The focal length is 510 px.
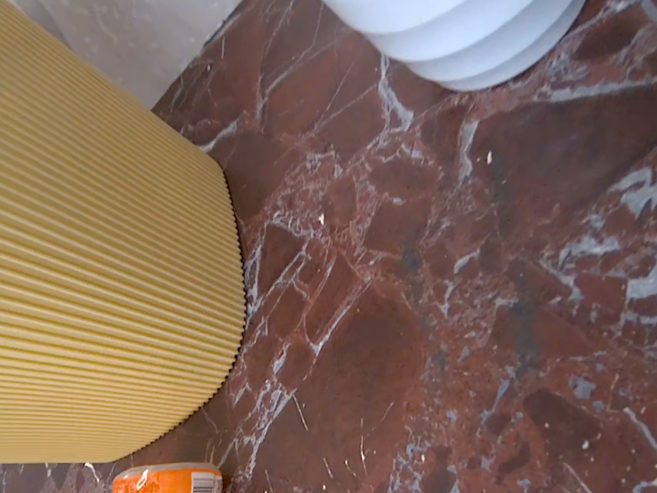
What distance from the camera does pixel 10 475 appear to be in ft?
1.498

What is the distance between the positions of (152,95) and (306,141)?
23.6 cm

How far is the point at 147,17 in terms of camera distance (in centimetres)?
46.8

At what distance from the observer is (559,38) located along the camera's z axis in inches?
9.94

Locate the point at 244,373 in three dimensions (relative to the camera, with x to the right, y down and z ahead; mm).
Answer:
(-53, 75, 311)

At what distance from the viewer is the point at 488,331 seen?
0.227m

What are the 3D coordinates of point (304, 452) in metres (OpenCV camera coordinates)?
(-0.013, 0.104, 0.264)

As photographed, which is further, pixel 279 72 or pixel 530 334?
pixel 279 72

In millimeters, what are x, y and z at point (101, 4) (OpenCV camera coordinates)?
(-194, -189, 458)

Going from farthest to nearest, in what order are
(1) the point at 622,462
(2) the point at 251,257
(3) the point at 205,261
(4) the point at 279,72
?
(4) the point at 279,72 > (2) the point at 251,257 > (3) the point at 205,261 > (1) the point at 622,462

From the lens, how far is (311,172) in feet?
1.092

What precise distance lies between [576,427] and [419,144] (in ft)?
0.510

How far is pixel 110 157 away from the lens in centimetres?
28.0

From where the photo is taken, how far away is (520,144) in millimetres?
249

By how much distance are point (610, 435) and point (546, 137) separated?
124 millimetres

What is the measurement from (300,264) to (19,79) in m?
0.166

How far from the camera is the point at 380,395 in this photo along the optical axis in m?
0.248

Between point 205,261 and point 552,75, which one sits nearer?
point 552,75

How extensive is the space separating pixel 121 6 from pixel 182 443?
13.77 inches

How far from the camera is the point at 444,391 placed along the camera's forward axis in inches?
9.01

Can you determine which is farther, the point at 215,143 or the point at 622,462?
the point at 215,143

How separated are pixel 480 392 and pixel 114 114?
0.793 feet

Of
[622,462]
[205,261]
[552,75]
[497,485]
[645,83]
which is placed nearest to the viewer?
[622,462]
